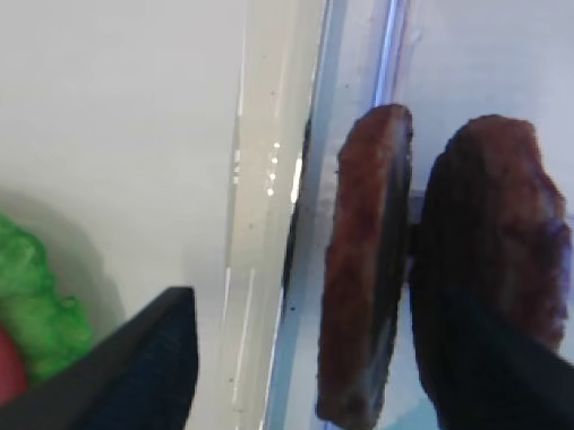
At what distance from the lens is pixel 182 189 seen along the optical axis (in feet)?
0.68

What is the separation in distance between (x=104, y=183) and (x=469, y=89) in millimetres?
140

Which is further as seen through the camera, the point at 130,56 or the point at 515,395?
the point at 130,56

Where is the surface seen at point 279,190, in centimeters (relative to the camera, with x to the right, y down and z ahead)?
(-0.3, -0.9, 20.9)

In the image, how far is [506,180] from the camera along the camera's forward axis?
126 millimetres

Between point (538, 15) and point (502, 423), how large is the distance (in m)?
0.17

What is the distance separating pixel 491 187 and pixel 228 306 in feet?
0.39

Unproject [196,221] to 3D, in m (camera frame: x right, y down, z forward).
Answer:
(-0.034, 0.002, 0.210)

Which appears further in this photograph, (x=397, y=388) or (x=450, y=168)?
(x=397, y=388)

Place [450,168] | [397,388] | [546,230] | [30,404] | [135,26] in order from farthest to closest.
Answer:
[397,388]
[135,26]
[450,168]
[546,230]
[30,404]

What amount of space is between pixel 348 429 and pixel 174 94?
0.426 ft

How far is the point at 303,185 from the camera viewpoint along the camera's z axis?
210 mm

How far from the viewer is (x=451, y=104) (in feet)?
0.67

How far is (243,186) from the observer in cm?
20.9

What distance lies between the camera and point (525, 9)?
0.20m

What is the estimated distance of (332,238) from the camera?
0.412ft

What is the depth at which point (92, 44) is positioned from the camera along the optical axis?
0.20 meters

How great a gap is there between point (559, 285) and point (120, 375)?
0.09 m

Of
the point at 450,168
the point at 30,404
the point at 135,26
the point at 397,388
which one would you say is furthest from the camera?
the point at 397,388

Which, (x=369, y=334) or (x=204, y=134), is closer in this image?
(x=369, y=334)

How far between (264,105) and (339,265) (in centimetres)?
9.9

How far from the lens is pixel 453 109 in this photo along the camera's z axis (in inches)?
8.10

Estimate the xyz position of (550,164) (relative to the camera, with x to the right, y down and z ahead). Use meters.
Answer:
(0.102, -0.019, 0.209)
